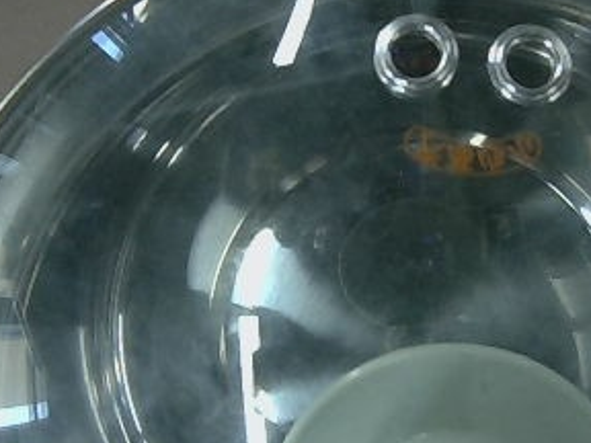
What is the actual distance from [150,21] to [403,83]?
0.190 ft

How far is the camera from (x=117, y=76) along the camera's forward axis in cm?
20.1

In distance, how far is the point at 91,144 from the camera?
0.683ft

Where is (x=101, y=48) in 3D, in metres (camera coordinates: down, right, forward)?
(-0.035, -0.039, 0.197)

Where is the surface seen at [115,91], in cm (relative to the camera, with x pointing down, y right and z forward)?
(-2.7, -3.7, 20.3)

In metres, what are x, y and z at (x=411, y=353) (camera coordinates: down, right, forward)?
(0.024, 0.021, 0.171)

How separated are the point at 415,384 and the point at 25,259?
3.77 inches

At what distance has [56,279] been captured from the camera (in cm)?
22.2

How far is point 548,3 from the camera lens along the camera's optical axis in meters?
0.20

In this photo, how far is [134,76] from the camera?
0.665 ft

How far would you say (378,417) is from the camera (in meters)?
0.17

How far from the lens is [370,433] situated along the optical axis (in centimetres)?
16.7

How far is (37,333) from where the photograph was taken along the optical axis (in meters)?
0.22

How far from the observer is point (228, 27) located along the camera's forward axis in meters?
0.20

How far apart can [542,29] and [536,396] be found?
0.08 metres
